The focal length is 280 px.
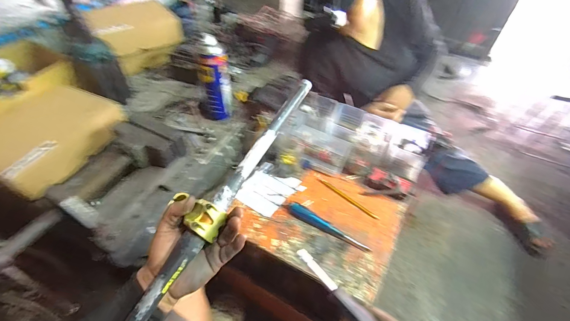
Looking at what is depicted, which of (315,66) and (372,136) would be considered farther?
(315,66)

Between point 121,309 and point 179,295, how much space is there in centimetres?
6.8

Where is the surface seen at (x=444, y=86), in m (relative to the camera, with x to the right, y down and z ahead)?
(1.193, -0.551, 2.090)

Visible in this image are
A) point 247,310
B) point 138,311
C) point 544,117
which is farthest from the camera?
point 544,117

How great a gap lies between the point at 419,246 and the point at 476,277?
236 millimetres

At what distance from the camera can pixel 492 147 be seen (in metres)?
1.561

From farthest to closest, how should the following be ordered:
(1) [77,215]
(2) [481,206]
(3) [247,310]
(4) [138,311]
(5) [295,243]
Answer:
(2) [481,206]
(3) [247,310]
(5) [295,243]
(1) [77,215]
(4) [138,311]

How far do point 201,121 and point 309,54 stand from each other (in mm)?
438

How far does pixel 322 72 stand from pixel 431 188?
77.4 centimetres

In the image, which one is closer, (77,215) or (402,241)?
(77,215)

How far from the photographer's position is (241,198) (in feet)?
2.288

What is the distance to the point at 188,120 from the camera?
77.8cm

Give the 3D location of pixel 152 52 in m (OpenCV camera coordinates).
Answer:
(-0.426, -0.345, 0.897)

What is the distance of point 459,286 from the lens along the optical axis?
3.561 ft

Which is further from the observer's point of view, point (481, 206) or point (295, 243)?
point (481, 206)

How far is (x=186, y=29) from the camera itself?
3.379 feet

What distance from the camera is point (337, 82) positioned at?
990 millimetres

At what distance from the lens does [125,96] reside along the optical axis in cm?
79.8

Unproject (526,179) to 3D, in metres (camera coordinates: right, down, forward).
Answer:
(1.232, 0.099, 1.424)

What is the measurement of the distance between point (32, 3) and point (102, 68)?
1.089ft

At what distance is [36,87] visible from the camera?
0.704 metres

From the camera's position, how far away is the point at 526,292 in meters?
1.099

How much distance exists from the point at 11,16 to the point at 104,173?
0.608 metres
